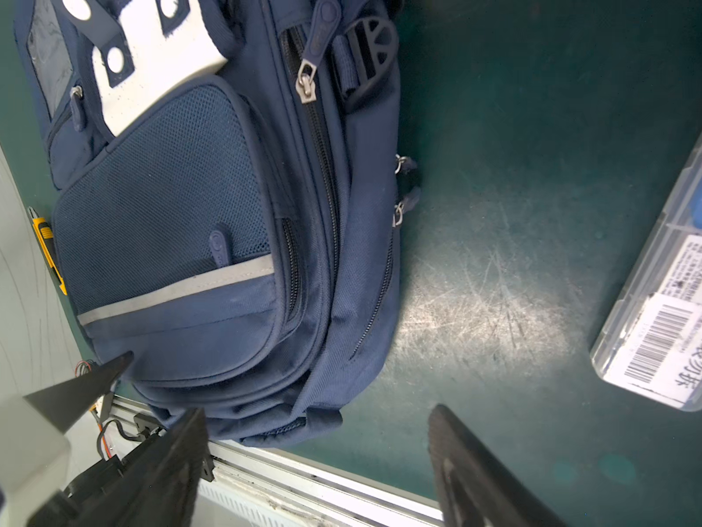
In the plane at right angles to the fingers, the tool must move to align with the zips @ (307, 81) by 2 mm left and 93 mm up.
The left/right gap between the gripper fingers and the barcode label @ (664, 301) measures 165 mm right.
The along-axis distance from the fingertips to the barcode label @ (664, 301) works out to 50 mm.
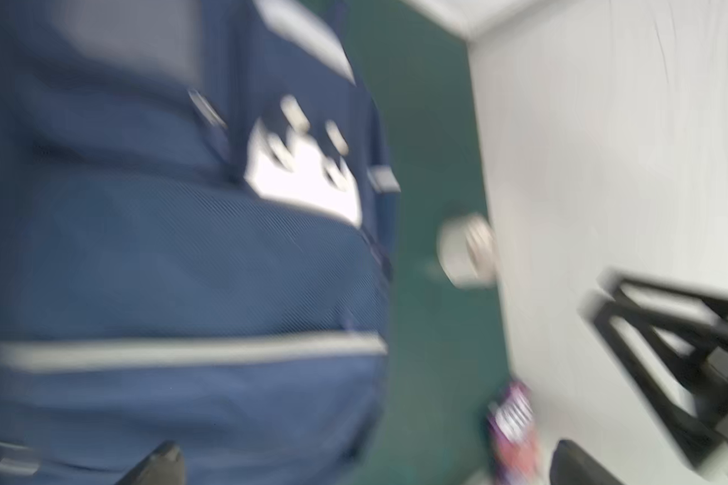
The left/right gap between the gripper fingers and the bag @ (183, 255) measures 111 mm left.
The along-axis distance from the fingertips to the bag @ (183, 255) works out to 148 mm.
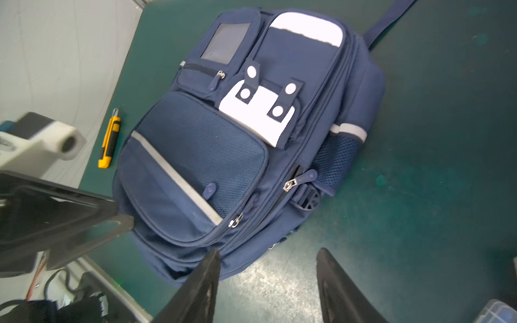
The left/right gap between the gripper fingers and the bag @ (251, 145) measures 15 mm left.
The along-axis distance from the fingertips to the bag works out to 144 mm.
